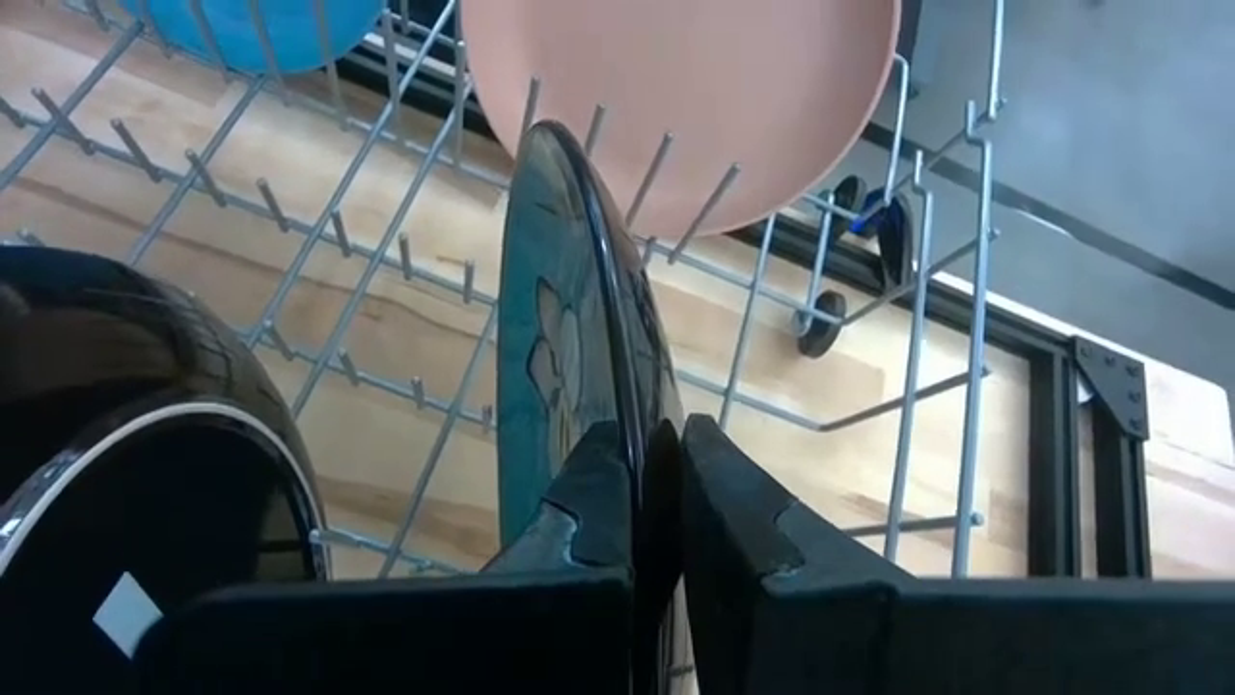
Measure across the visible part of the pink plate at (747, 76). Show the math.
Actual size ≈ 18.9 cm
Opposite edges: (489, 118), (867, 118)
Apparent size = 867 - 489 = 378 px
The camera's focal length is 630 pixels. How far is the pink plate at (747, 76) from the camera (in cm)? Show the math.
Distance from the camera = focal length * actual size / apparent size = 630 * 18.9 / 378 = 31.5 cm
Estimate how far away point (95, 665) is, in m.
0.134
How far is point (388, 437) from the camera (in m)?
0.328
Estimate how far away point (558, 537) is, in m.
0.066
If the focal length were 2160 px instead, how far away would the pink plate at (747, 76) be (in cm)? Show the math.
Distance from the camera = focal length * actual size / apparent size = 2160 * 18.9 / 378 = 108.0 cm
